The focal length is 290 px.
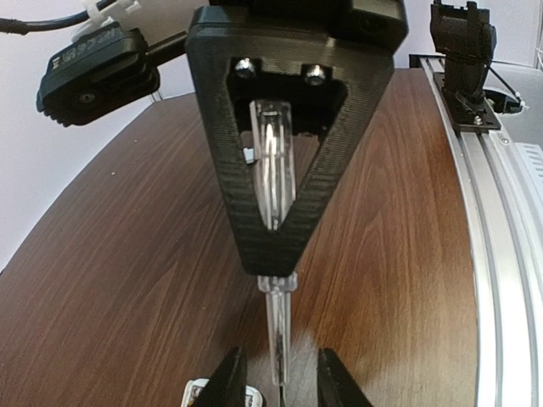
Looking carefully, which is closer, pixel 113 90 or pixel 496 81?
pixel 113 90

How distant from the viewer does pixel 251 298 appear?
0.732 feet

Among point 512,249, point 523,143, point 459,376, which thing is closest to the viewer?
point 459,376

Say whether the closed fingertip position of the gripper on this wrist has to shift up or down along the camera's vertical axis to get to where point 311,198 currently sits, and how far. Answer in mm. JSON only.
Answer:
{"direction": "up", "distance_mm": 57}

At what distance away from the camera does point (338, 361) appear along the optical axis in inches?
3.13

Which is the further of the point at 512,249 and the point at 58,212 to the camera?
the point at 58,212

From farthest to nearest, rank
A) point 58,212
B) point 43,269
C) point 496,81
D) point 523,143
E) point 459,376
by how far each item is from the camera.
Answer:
point 58,212, point 496,81, point 43,269, point 523,143, point 459,376

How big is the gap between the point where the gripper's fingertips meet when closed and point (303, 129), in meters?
0.086

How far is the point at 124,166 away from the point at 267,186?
0.481 metres

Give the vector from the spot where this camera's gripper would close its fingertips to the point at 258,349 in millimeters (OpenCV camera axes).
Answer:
(-16, 47, 98)

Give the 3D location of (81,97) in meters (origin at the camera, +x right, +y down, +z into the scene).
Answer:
(-0.085, -0.049, 0.097)

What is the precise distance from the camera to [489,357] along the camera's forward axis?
13.7 centimetres

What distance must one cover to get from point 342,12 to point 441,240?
8.05 inches

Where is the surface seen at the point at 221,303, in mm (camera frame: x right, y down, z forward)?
(-48, 77, 227)

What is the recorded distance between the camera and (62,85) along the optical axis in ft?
0.275

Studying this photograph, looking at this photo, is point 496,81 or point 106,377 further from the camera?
point 496,81

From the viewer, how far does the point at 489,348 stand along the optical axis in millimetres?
142

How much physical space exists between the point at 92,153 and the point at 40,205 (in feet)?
0.604

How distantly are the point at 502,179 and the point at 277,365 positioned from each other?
28.7 cm

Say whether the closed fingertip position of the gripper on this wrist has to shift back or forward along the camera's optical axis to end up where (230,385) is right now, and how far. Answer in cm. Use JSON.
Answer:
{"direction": "back", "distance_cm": 2.6}

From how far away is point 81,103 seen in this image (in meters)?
0.100

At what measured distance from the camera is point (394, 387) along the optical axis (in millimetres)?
148

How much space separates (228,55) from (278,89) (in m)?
0.020

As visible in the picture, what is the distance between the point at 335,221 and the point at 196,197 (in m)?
0.176

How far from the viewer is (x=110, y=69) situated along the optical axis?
0.090 meters

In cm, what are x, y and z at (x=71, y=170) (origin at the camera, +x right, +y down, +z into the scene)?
(-47.5, -9.4, 53.2)

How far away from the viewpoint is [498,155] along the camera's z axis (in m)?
0.255
